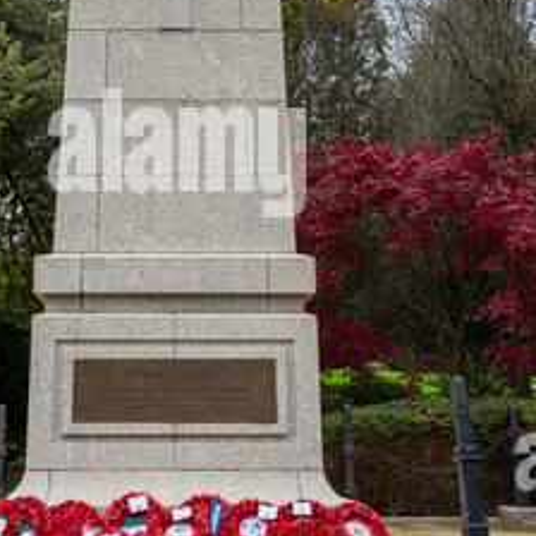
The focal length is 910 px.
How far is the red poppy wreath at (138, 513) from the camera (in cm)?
543.0
